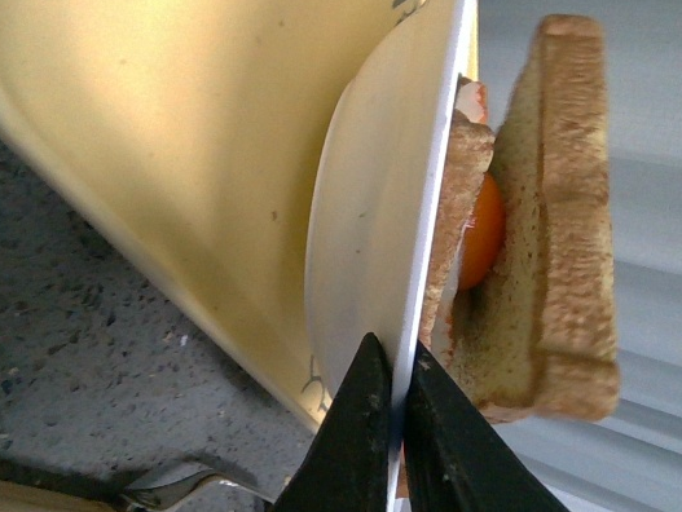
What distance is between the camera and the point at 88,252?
0.11 metres

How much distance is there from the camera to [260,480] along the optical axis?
202 mm

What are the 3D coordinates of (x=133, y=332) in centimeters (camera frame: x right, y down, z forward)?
(-5.1, 1.9, 12.5)

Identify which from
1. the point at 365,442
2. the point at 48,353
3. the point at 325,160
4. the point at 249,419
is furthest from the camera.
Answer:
the point at 249,419

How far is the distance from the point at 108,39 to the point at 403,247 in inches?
2.47

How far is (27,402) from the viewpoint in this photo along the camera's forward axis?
0.10 m

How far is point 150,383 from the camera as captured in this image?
13.6cm

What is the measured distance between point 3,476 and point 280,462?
0.416ft

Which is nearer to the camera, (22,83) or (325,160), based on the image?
(22,83)

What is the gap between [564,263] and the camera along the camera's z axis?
0.372ft

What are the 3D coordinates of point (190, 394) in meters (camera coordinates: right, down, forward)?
(-0.044, 0.041, 0.152)

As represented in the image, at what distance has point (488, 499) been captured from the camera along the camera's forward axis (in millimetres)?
62

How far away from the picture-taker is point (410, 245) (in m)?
0.09

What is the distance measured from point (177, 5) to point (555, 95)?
0.10 metres

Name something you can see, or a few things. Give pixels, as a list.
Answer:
- orange-yolked fried egg [483,234]

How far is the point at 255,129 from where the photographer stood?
13.9 cm

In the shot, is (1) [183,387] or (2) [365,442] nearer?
(2) [365,442]

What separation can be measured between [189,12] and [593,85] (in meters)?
0.10
